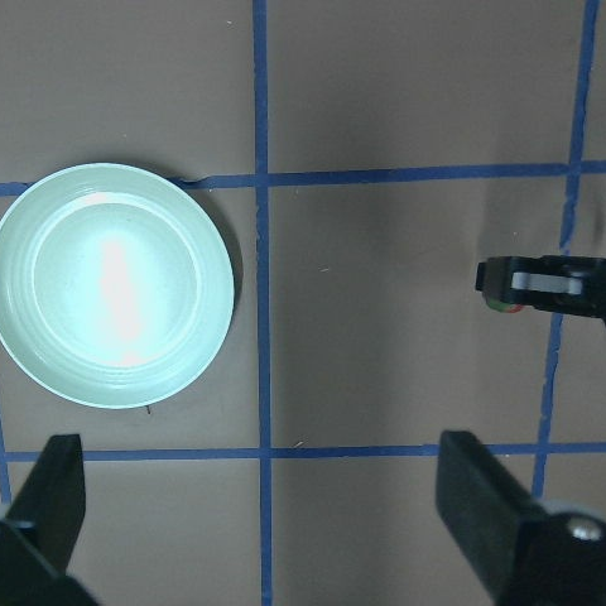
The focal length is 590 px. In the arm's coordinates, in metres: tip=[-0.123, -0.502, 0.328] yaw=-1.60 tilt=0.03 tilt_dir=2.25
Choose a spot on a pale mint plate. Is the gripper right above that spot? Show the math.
Pale mint plate: pixel (110, 270)
Going straight down, the gripper lands at: (249, 258)
Error right in the image: about -0.113 m
Error up in the image: about -0.007 m
Image right, in the arm's axes = (cos(yaw), sin(yaw)) = (cos(-1.60), sin(-1.60)) = (-0.029, -1.000)
Image up, in the arm's axes = (-sin(yaw), cos(yaw)) = (1.000, -0.029)
Move = error right * image right + error up * image up = -0.113 * (-0.029, -1.000) + (-0.007) * (1.000, -0.029) = (-0.004, 0.113) m
New position = tip + move = (-0.123, -0.502) + (-0.004, 0.113) = (-0.127, -0.389) m
Length of the move = sqrt((-0.004)^2 + 0.113^2) = 0.113 m
Lined up (within 0.02 m)? 0.113 >= 0.02, so no
